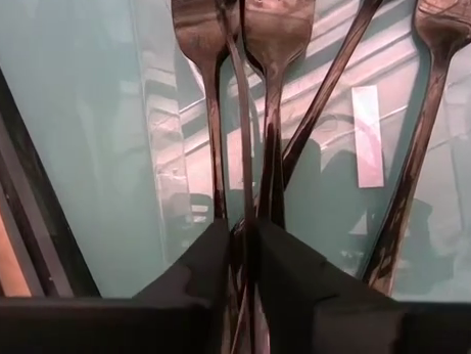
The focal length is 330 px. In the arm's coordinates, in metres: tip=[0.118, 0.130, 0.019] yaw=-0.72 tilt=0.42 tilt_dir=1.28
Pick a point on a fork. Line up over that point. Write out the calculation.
Fork: pixel (454, 7)
Spot straight below the gripper: (245, 221)
Gap right in the image: about 0.076 m
Gap up in the image: about 0.079 m
Image right, in the arm's axes = (cos(yaw), sin(yaw)) = (cos(-0.72), sin(-0.72)) = (0.752, -0.659)
Image up, in the arm's axes = (-sin(yaw), cos(yaw)) = (0.659, 0.752)
Move = gap right * image right + gap up * image up = 0.076 * (0.752, -0.659) + 0.079 * (0.659, 0.752) = (0.109, 0.009) m
New position = tip + move = (0.118, 0.130) + (0.109, 0.009) = (0.227, 0.139) m
Distance to move = sqrt(0.109^2 + 0.009^2) = 0.109 m
Lined up before the move (within 0.02 m)? 0.109 >= 0.02, so no
